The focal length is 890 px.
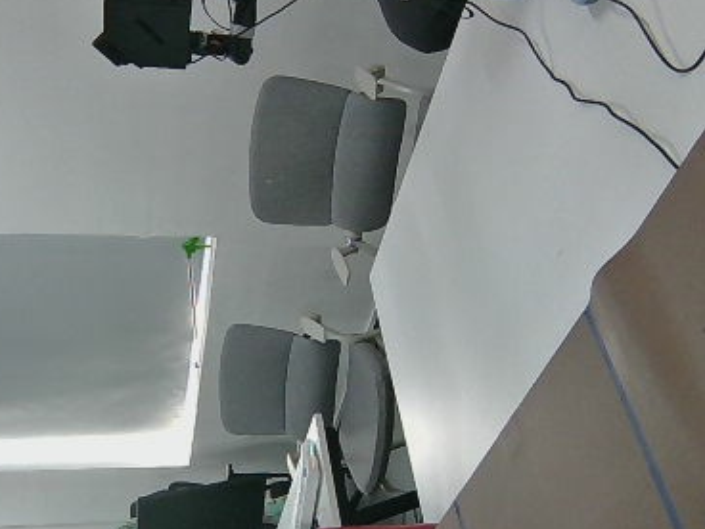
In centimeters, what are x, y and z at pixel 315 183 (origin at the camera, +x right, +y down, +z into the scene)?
(-11.0, -23.7, 258.4)

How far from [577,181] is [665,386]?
390 mm

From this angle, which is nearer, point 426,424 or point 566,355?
point 566,355

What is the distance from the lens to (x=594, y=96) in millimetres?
1027

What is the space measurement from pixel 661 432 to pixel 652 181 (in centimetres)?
30.0

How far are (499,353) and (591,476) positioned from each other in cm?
43.7

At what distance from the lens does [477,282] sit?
1329 mm

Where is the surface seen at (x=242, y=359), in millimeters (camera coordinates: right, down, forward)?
(-392, 338, 3123)

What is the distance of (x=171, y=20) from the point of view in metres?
1.216

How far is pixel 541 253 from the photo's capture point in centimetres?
114.1

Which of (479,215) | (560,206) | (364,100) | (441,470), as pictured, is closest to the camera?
(560,206)

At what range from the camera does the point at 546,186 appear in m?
1.127

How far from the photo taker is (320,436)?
2282mm

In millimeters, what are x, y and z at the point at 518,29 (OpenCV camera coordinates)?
(218, -310, 1204)

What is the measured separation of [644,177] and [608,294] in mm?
193

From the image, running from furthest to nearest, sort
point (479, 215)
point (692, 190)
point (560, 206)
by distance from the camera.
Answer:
point (479, 215), point (560, 206), point (692, 190)

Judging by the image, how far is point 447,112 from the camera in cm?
145.6

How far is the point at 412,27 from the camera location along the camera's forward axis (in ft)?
5.017

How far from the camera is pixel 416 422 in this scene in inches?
61.52

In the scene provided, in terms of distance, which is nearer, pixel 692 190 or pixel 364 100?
pixel 692 190

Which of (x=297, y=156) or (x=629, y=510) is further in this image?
(x=297, y=156)

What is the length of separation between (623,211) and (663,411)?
1.003ft

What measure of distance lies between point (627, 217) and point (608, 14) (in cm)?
22.6
